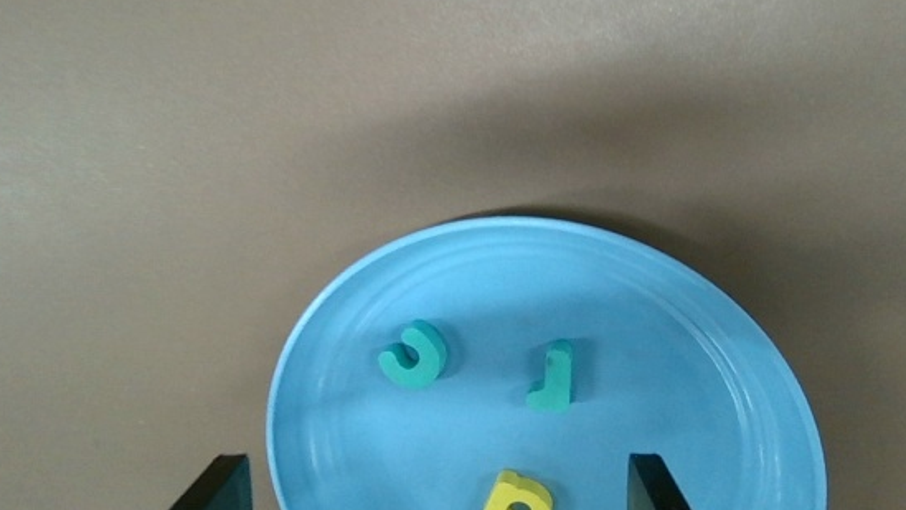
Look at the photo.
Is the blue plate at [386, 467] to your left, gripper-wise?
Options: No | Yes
Yes

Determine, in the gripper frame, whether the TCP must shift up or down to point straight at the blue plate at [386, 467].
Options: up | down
down

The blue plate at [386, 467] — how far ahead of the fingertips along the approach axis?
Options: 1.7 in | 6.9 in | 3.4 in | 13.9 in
3.4 in

